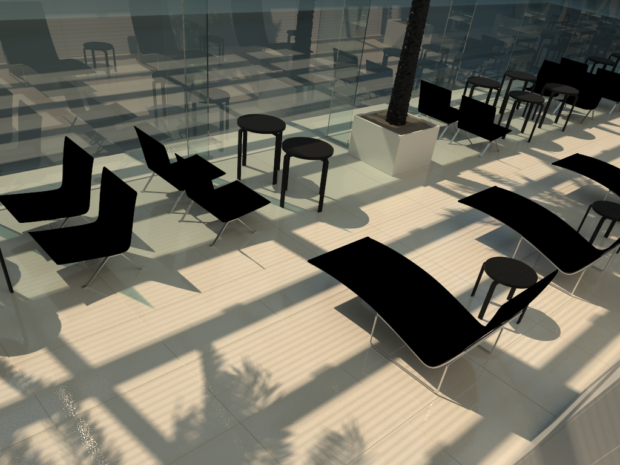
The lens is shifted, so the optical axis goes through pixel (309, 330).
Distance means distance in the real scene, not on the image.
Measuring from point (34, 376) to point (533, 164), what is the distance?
28.8 ft

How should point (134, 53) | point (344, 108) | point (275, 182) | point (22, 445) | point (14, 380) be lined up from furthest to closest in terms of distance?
point (344, 108)
point (275, 182)
point (134, 53)
point (14, 380)
point (22, 445)

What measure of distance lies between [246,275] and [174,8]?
3.46m

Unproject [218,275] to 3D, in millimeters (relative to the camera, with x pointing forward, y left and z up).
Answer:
(5771, 996, 601)

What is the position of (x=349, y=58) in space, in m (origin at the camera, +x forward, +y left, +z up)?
(8.40, -0.62, 4.33)

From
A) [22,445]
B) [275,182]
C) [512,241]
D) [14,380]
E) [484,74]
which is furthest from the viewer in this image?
[484,74]

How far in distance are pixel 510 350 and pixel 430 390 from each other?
1151 mm

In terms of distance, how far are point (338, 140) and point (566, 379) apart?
5.95m

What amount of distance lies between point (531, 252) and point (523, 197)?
0.80 m

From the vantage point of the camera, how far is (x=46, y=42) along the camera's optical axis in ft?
18.6

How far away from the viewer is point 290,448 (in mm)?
4107

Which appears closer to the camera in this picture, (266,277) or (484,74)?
(266,277)

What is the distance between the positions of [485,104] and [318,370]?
6.65 meters

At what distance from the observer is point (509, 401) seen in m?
4.78

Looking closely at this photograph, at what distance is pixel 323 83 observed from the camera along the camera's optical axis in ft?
28.4

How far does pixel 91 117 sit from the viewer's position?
642 cm

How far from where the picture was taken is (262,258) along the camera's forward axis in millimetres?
6130

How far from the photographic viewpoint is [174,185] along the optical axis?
6.56 metres

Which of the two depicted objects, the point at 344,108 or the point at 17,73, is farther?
the point at 344,108

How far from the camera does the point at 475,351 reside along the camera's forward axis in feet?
17.3

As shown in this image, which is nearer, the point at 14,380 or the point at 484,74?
the point at 14,380

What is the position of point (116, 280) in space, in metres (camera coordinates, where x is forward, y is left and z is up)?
(5.50, 2.01, 0.52)

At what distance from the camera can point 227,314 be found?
528 cm
